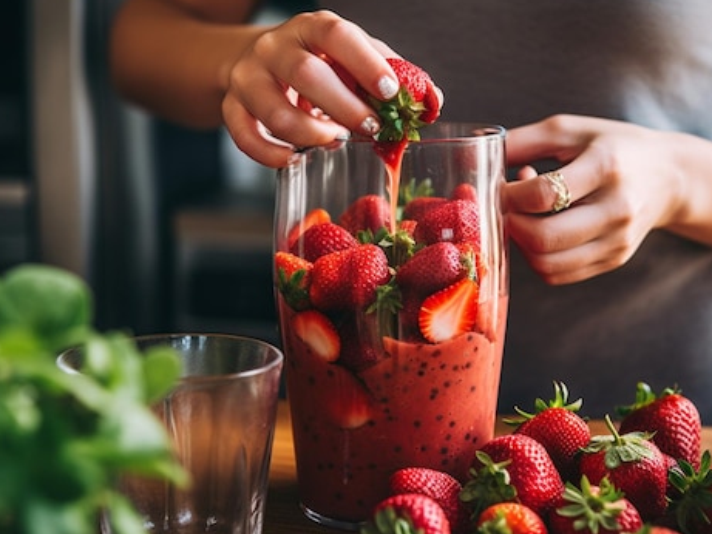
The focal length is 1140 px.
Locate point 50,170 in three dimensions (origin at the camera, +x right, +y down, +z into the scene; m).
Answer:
(-0.55, -0.17, 2.04)

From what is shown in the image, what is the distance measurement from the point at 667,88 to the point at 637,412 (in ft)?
1.74

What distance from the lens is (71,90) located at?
2021 millimetres

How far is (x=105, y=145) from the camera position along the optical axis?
82.4 inches

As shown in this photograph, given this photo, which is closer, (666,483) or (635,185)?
(666,483)

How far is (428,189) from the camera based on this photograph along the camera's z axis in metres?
0.77

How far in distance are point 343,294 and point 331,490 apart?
0.14 metres

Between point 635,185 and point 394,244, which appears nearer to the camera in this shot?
point 394,244

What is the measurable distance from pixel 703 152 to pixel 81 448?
0.79 meters

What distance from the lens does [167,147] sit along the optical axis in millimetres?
2200

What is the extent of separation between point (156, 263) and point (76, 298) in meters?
1.78

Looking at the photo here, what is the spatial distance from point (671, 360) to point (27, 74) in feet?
4.28

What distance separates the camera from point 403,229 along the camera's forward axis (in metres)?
0.74

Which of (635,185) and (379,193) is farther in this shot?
(635,185)

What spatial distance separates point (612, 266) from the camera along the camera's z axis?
982 mm

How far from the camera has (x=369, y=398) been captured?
737 millimetres

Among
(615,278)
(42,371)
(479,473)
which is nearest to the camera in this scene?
(42,371)

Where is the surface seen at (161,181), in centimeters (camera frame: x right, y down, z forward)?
(-37, -16, 215)

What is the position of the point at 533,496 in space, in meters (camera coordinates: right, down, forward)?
(0.11, 0.14, 0.68)

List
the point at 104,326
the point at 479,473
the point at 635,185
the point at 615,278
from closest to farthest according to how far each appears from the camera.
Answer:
the point at 479,473
the point at 635,185
the point at 615,278
the point at 104,326

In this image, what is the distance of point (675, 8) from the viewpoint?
117cm

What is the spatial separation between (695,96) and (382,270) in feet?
2.12

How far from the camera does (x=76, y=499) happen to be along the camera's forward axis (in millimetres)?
382
